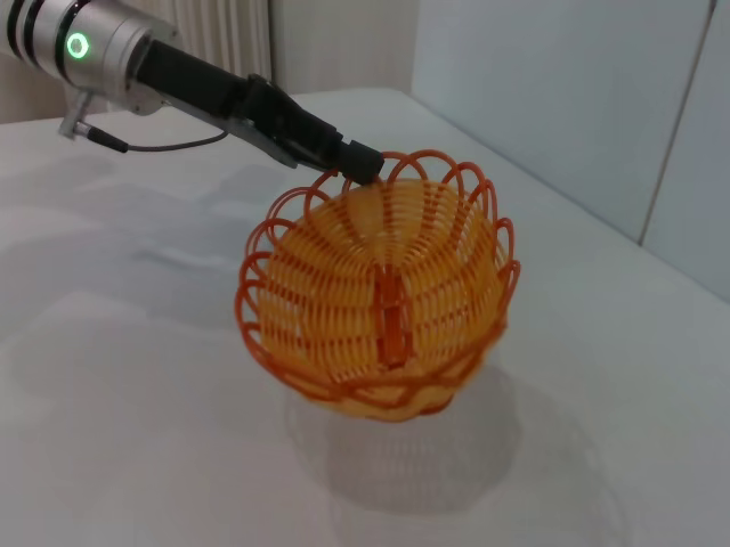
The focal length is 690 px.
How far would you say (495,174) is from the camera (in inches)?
25.00

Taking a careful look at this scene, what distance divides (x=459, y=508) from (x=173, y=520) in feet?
0.41

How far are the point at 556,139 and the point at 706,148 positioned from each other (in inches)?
6.01

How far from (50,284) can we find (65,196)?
0.14 meters

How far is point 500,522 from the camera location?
1.004 ft

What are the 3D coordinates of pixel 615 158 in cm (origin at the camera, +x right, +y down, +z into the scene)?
(18.9, -9.1, 54.2)

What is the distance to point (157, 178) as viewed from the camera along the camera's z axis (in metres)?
0.60

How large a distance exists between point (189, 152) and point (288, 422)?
1.249 ft

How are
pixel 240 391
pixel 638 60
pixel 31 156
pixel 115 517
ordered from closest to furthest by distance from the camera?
pixel 115 517 < pixel 240 391 < pixel 638 60 < pixel 31 156

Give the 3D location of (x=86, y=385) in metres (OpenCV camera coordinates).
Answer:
(-0.154, 0.059, 0.373)

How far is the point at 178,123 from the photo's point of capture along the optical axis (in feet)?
2.36

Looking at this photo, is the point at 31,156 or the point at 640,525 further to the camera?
the point at 31,156

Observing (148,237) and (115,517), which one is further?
(148,237)

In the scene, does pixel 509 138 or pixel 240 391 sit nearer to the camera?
pixel 240 391

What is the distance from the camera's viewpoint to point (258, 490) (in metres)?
0.32

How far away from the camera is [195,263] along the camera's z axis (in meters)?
0.48

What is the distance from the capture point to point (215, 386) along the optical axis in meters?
0.38

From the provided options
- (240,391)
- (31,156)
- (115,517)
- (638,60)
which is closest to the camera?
(115,517)

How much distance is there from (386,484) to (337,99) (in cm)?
57.5

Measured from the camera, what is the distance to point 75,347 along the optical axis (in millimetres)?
401

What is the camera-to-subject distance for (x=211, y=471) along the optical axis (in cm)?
32.5

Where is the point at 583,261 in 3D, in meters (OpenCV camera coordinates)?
(0.153, -0.010, 0.504)

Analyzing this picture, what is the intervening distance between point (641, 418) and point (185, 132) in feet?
1.69
